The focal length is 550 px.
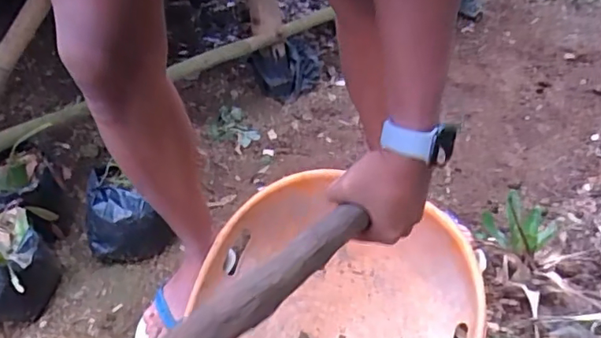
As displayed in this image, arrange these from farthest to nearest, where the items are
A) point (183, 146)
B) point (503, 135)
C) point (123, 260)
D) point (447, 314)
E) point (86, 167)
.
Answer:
point (503, 135) > point (86, 167) > point (123, 260) > point (447, 314) > point (183, 146)

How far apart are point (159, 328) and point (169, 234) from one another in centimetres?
19.8

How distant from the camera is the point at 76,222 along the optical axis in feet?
3.45

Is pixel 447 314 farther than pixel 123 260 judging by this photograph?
No

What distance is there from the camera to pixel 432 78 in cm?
49.5

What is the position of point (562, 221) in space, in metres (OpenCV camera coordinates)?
(0.500, 0.100, 1.069)

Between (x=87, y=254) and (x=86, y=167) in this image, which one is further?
(x=86, y=167)

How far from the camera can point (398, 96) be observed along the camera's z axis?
0.52m

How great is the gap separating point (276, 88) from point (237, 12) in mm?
506

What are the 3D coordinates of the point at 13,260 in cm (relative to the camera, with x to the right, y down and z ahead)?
(-43.5, 13.9, 80.8)

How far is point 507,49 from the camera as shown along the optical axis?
5.559ft

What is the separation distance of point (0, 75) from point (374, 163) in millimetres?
750

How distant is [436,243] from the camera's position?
0.94 m

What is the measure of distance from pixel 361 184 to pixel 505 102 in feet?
3.44

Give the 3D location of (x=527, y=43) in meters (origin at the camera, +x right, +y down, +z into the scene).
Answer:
(0.679, -0.375, 1.687)

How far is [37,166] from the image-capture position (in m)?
0.99

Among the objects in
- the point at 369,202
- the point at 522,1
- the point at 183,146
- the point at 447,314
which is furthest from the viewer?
the point at 522,1

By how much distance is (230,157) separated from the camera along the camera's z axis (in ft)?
4.08

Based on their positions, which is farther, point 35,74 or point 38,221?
point 35,74

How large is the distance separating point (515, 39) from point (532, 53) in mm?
97

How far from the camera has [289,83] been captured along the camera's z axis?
54.92 inches

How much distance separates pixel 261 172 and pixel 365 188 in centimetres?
69.2

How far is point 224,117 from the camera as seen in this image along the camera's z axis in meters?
1.33
